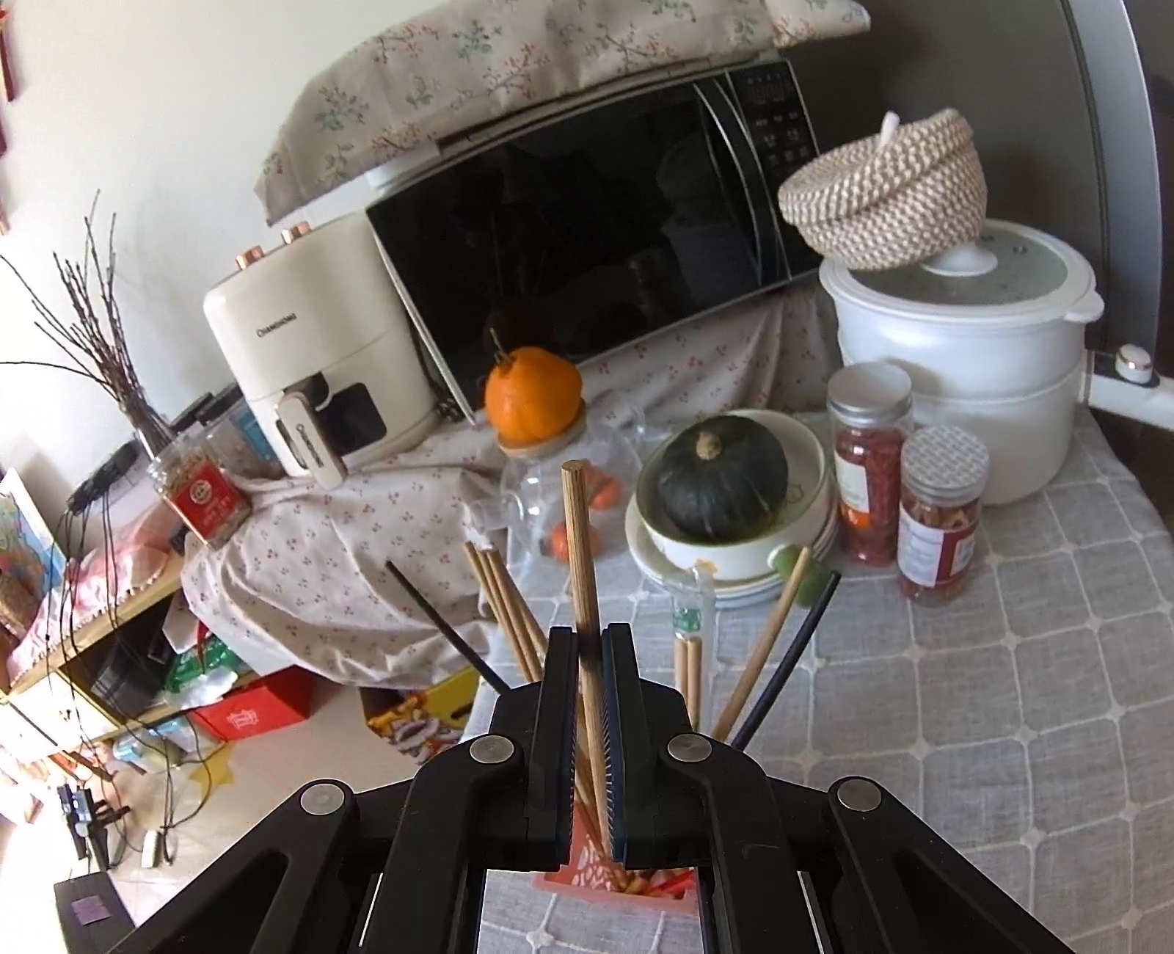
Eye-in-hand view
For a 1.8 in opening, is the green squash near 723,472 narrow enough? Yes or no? No
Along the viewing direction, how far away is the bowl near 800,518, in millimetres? 346 mm
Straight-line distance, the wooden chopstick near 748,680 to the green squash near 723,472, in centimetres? 19.6 cm
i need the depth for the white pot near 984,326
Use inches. 10.2 in
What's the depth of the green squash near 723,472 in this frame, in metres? 0.368 m
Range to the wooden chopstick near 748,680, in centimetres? 19.5 cm
